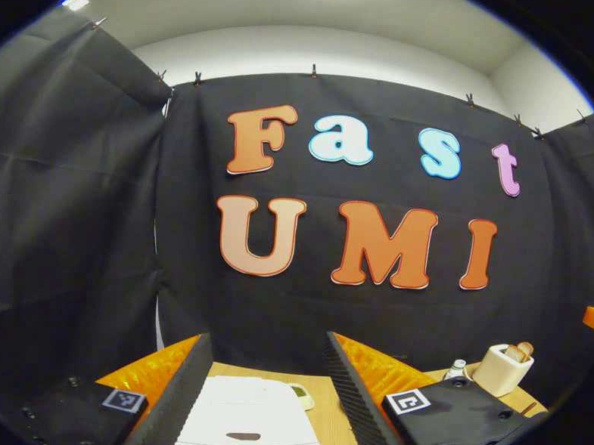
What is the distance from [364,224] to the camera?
0.799 m

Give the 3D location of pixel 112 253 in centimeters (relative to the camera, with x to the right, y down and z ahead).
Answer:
(-61.3, 10.9, 63.0)

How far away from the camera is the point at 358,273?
79.0cm

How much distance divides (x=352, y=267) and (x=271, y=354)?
1.649 feet

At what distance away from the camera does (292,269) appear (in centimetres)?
81.9

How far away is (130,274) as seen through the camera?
0.717m

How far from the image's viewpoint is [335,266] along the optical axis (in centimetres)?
80.1

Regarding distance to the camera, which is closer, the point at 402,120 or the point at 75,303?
the point at 75,303

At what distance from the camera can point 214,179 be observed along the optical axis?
874mm

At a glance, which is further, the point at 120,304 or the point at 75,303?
the point at 120,304

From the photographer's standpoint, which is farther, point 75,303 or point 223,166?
point 223,166

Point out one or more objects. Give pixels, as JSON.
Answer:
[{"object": "white rice cooker", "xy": [244, 433]}, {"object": "white toaster", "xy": [499, 369]}, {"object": "small bottle", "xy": [455, 369]}]

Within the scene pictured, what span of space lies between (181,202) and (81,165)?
44.8 centimetres

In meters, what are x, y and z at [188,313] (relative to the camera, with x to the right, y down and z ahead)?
(-0.445, 0.433, 0.867)

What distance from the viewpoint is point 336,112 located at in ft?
2.809

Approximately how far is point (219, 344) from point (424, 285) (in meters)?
0.859

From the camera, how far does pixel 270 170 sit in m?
0.856

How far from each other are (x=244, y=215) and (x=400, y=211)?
55.4 cm
